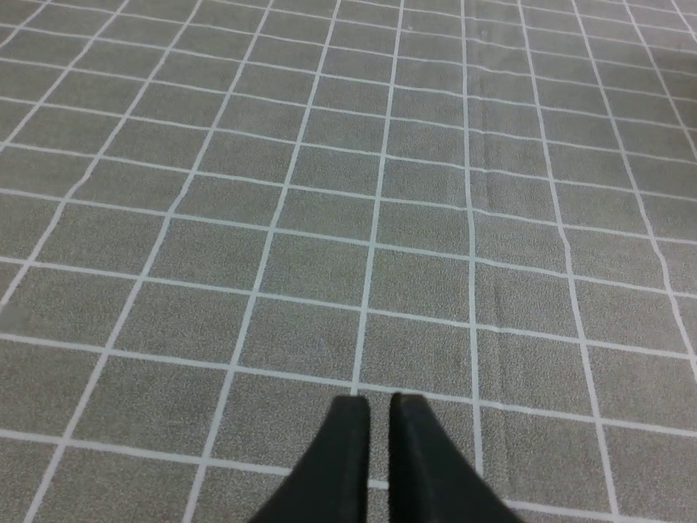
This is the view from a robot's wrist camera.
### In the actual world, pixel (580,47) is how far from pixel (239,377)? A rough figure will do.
38 cm.

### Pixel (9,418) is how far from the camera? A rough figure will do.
23 cm.

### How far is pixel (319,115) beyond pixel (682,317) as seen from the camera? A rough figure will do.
9 cm.

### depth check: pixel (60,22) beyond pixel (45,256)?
Yes.

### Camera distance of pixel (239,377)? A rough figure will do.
25 cm.

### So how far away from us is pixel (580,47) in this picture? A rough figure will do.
49 cm.

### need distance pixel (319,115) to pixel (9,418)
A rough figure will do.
23 cm.

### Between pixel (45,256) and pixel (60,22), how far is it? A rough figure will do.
22 cm.

